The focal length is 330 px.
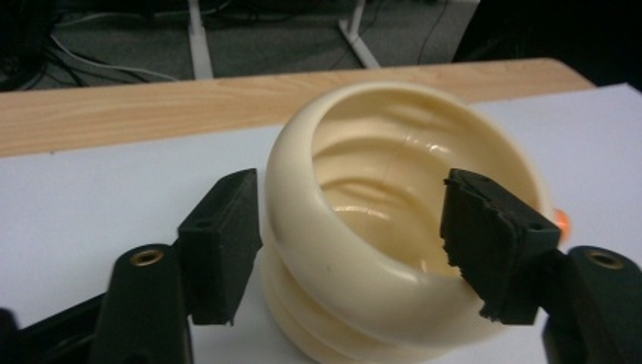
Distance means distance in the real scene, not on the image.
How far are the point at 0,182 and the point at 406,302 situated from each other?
24.0 centimetres

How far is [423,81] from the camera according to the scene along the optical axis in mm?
380

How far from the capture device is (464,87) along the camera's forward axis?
0.382 meters

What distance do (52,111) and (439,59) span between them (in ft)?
5.621

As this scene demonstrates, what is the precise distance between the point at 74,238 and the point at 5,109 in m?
0.158

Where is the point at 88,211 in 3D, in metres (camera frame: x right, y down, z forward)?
(-0.136, 0.017, 0.191)

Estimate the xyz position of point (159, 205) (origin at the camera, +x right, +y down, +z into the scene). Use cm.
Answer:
(-9.9, 1.4, 20.1)

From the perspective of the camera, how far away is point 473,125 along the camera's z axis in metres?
0.148

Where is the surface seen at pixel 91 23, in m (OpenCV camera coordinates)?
(-1.006, -0.696, 1.428)

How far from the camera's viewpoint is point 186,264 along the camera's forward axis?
0.236ft

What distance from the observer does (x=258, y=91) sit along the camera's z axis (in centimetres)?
31.7

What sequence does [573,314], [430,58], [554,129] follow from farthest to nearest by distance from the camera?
[430,58], [554,129], [573,314]

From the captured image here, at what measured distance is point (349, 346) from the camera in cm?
11.5

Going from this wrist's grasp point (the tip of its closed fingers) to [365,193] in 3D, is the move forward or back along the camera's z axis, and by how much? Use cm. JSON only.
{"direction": "forward", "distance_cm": 6.8}

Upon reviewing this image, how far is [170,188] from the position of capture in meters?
0.210

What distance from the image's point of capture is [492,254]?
77mm

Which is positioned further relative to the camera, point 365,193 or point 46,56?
point 46,56

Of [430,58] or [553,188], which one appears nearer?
[553,188]

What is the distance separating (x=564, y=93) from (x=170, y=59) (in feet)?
4.529

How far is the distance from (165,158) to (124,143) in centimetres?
5.3

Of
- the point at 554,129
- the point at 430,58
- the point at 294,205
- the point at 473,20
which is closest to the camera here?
the point at 294,205

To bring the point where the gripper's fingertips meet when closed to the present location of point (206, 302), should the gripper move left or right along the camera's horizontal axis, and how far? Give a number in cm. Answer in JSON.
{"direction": "left", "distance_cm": 3.5}

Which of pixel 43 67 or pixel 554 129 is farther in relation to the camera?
pixel 43 67

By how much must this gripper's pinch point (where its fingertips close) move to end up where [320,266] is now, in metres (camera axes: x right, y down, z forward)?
(-0.010, 0.014, -0.028)

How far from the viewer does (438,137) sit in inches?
6.20

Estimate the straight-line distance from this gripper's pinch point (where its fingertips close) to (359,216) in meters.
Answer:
0.075

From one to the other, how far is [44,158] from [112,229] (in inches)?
2.99
